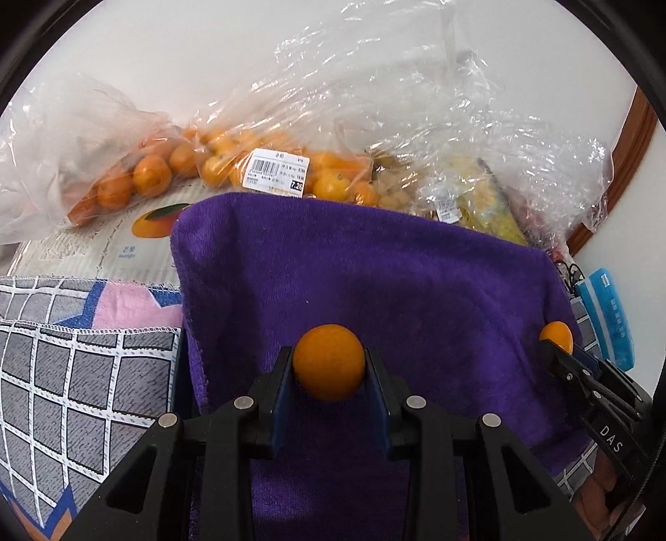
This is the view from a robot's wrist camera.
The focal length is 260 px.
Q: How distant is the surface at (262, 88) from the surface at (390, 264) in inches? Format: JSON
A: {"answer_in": 7.1}
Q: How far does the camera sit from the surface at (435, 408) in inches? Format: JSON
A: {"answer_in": 2.8}
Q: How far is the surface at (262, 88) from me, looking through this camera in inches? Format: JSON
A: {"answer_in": 6.3}
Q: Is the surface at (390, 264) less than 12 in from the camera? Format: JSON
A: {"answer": true}
